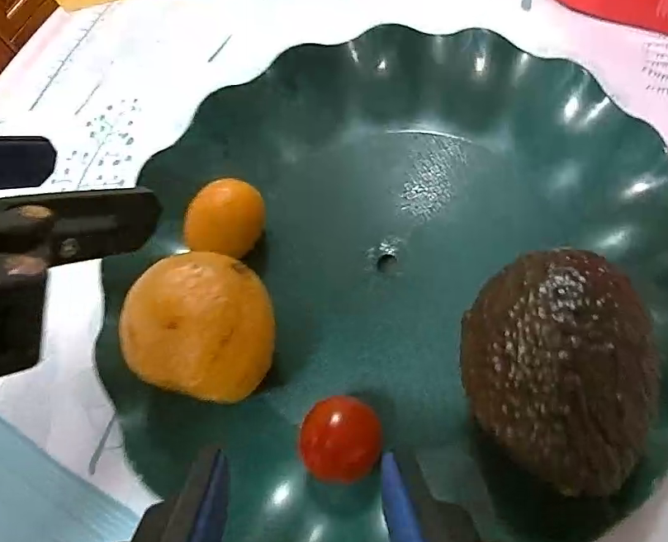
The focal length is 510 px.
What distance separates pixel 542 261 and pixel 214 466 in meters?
0.097

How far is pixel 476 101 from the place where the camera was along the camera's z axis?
0.691 feet

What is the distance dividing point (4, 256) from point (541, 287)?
0.121 meters

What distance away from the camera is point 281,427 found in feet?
0.573

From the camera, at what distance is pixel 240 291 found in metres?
0.159

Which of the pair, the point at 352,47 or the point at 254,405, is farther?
the point at 352,47

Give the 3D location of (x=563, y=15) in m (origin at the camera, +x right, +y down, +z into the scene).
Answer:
(0.133, -0.151, 0.244)

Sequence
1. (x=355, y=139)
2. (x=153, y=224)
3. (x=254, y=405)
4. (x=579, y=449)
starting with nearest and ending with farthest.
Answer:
1. (x=579, y=449)
2. (x=153, y=224)
3. (x=254, y=405)
4. (x=355, y=139)

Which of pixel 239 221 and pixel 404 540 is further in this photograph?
pixel 239 221

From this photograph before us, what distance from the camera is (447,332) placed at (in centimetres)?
17.5

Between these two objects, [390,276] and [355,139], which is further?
[355,139]

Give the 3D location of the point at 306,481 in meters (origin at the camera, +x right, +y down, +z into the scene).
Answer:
(-0.009, 0.072, 0.162)

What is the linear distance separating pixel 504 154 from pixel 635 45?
0.125 m

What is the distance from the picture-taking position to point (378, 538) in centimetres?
14.4

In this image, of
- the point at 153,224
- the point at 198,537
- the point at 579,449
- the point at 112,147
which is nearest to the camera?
the point at 198,537

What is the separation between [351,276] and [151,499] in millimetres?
120

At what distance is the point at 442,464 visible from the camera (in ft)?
0.511

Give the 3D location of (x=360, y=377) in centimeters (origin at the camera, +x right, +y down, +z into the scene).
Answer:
(1.0, 3.7, 17.6)

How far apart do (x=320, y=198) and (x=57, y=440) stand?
0.163 metres

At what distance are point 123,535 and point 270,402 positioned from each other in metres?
0.086

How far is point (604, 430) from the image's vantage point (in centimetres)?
10.9

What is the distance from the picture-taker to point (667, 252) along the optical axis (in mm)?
155

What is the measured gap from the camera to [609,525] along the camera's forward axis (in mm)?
118
